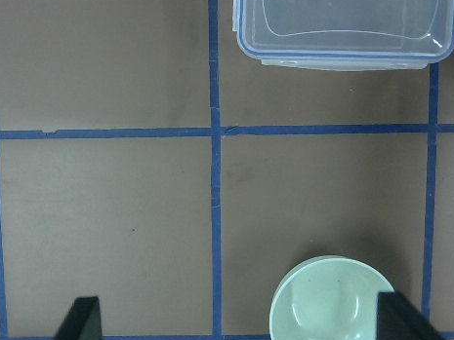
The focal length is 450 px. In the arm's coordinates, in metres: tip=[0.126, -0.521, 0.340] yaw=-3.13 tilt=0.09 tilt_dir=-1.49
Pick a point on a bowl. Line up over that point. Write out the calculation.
Bowl: at (322, 312)
Going straight down, the gripper lands at: (216, 185)
Offset right in the image ≈ 0.114 m
Offset up in the image ≈ -0.144 m
Image right, in the arm's axes = (cos(yaw), sin(yaw)) = (cos(-3.13), sin(-3.13)) = (-1.000, -0.012)
Image up, in the arm's axes = (-sin(yaw), cos(yaw)) = (0.012, -1.000)
Move = offset right × image right + offset up × image up = 0.114 × (-1.000, -0.012) + (-0.144) × (0.012, -1.000) = (-0.116, 0.143) m
Target = tip + move = (0.126, -0.521) + (-0.116, 0.143) = (0.010, -0.378) m
Length of the move = √((-0.116)² + 0.143²) = 0.184 m
Lined up to begin with (within 0.02 m)? 0.184 ≥ 0.02, so no
